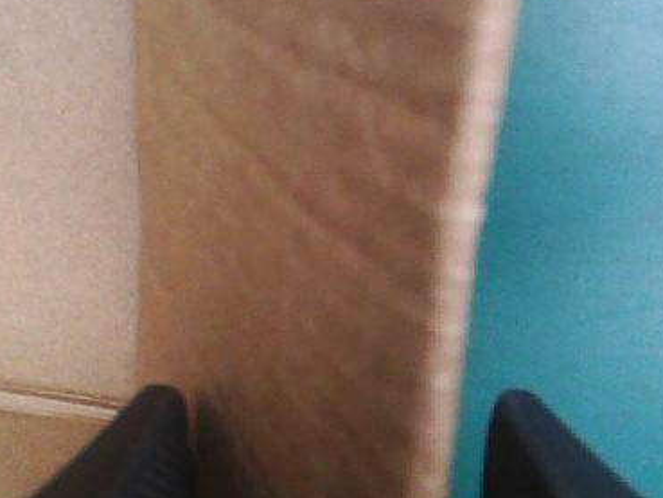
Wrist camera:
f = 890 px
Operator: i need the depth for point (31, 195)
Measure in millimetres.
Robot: 175
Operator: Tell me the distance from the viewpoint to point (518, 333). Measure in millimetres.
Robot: 178
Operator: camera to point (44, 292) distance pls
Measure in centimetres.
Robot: 18.3
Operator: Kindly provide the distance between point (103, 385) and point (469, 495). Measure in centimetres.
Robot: 8.1
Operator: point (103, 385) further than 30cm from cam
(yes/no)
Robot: No
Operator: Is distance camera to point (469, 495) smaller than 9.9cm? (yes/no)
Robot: No
